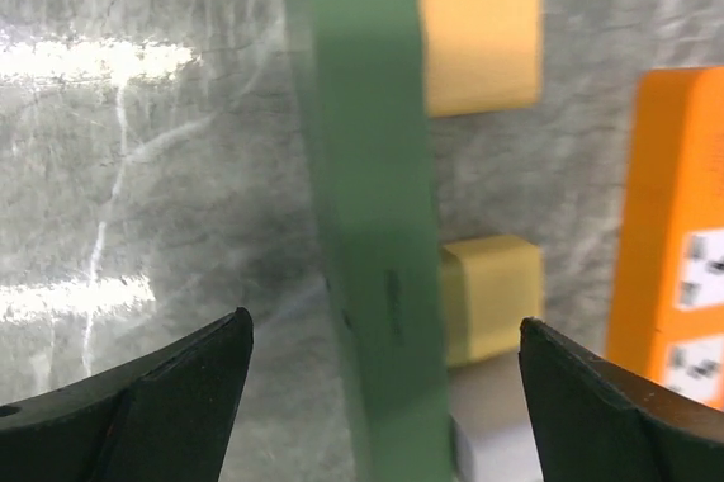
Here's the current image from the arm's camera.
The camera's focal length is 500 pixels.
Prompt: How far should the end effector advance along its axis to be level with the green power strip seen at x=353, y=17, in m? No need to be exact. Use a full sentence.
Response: To be level with the green power strip seen at x=353, y=17, the gripper must still advance 0.04 metres.

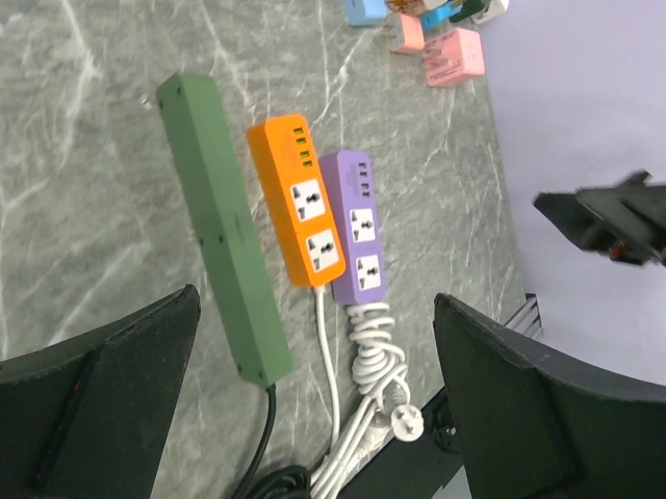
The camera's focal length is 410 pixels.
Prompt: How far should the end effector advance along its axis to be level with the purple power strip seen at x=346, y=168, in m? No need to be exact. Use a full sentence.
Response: To be level with the purple power strip seen at x=346, y=168, the gripper must still advance 0.25 metres.

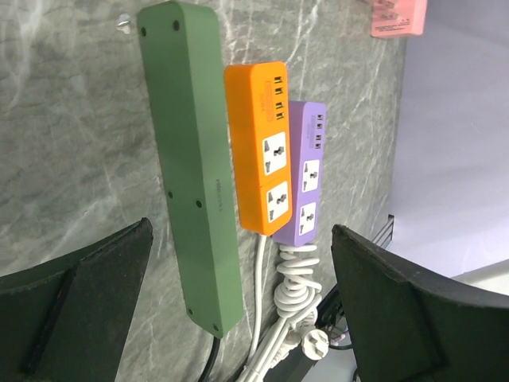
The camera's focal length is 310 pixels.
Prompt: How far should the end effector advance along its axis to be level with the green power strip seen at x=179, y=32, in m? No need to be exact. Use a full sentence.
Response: To be level with the green power strip seen at x=179, y=32, the gripper must still advance 0.10 metres.

